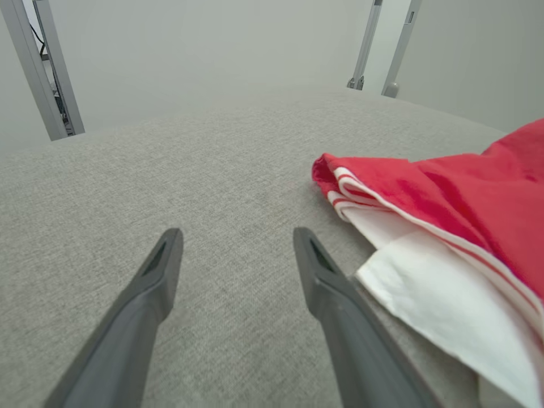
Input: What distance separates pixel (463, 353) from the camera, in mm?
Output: 106 millimeters from the camera.
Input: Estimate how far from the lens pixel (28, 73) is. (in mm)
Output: Roughly 417 millimeters from the viewpoint.
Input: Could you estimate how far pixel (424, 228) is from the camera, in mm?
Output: Approximately 148 millimeters.
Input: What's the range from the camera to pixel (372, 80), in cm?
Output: Roughly 114.5 centimeters.
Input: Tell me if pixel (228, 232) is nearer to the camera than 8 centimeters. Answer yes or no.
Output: No.
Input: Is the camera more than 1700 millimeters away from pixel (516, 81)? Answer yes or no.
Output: No.
